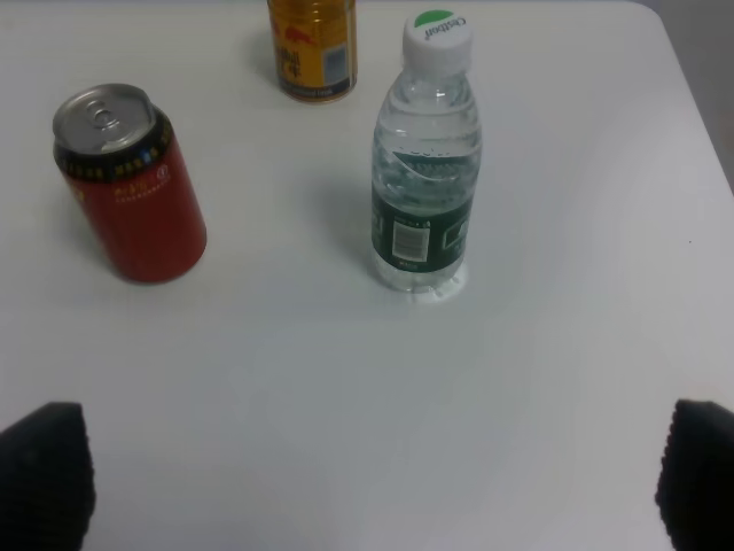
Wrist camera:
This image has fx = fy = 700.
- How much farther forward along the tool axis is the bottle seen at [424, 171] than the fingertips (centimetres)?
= 24.9
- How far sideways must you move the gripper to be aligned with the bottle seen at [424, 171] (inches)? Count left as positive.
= -1.3
